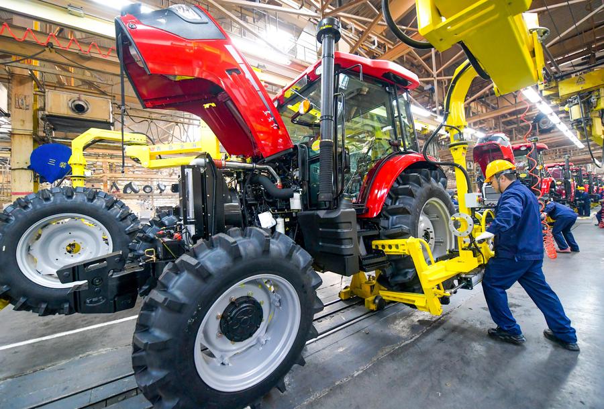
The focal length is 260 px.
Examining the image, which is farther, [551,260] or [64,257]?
[551,260]

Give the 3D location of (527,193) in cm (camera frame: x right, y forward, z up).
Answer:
(216, 247, 11)

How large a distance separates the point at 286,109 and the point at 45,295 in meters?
3.15

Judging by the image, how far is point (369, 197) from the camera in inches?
95.7

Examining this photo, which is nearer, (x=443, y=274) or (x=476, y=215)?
(x=443, y=274)

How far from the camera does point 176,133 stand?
11.9 m

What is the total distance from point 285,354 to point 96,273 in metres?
1.39

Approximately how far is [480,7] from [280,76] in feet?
13.6

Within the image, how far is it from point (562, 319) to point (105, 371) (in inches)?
156

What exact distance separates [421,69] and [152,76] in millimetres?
9103

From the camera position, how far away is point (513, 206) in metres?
2.33

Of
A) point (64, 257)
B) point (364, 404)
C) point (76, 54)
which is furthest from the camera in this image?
point (76, 54)

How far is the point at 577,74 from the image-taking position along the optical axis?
20.5ft

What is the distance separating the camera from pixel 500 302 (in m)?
2.41

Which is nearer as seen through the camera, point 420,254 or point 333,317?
point 420,254

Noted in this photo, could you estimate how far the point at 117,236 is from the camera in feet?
9.95

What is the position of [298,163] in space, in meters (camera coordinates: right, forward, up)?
(-0.03, 2.43, 0.39)

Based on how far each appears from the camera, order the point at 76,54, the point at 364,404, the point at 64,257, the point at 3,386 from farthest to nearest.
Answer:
the point at 76,54 > the point at 64,257 > the point at 3,386 > the point at 364,404

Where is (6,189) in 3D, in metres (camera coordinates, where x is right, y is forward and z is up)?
(-13.10, 11.39, 0.65)

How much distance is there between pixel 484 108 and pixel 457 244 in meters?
12.1

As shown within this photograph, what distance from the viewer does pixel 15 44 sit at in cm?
416

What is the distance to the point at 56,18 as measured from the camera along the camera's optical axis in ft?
10.9

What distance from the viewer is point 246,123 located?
228cm
